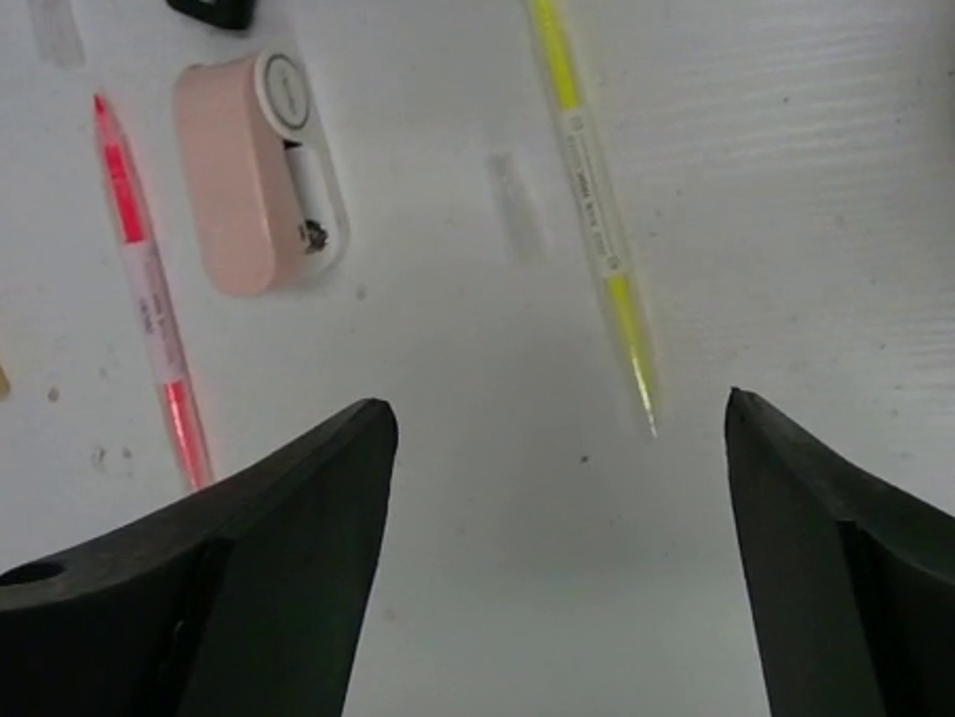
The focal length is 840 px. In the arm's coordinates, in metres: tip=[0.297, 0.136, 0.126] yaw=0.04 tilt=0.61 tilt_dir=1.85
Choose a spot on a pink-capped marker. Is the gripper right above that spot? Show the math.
Pink-capped marker: at (142, 256)
Going straight down, the gripper lands at: (629, 272)
Offset right in the image ≈ -0.156 m
Offset up in the image ≈ 0.003 m
Image right, in the arm's axes = (cos(yaw), sin(yaw)) = (cos(0.04), sin(0.04)) = (0.999, 0.040)
Image up, in the arm's axes = (-sin(yaw), cos(yaw)) = (-0.040, 0.999)
Move = offset right × image right + offset up × image up = -0.156 × (0.999, 0.040) + 0.003 × (-0.040, 0.999) = (-0.156, -0.003) m
New position = tip + move = (0.297, 0.136) + (-0.156, -0.003) = (0.141, 0.133) m
Length of the move = √((-0.156)² + (-0.003)²) = 0.156 m
Lined up (within 0.02 m)? 0.156 ≥ 0.02, so no
